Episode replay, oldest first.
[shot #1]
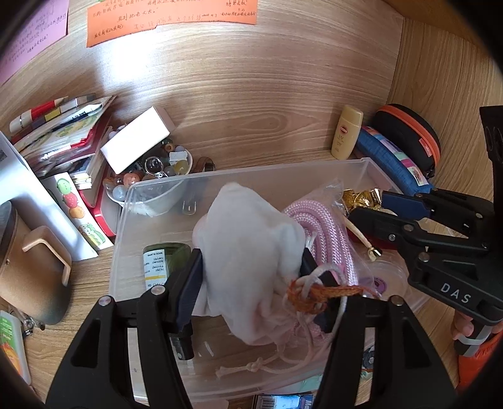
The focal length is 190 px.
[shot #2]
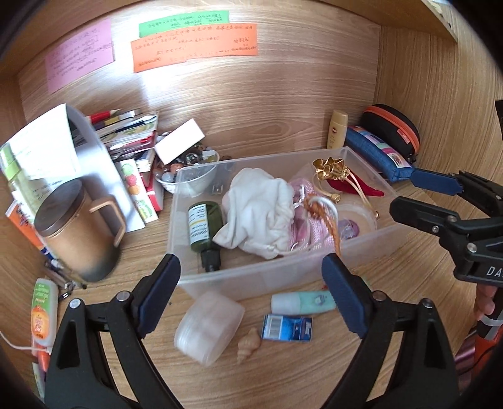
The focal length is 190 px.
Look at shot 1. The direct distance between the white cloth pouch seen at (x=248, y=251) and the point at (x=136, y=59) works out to 23.7cm.
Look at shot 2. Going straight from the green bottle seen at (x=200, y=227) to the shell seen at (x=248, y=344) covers 13.1cm.
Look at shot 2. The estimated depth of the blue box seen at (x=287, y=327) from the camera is 15.7cm.
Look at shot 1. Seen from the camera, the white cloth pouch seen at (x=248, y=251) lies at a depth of 10.1cm.
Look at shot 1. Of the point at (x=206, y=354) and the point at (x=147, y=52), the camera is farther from the point at (x=147, y=52).
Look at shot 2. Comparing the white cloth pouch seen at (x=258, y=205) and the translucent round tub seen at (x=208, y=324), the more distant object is the white cloth pouch.
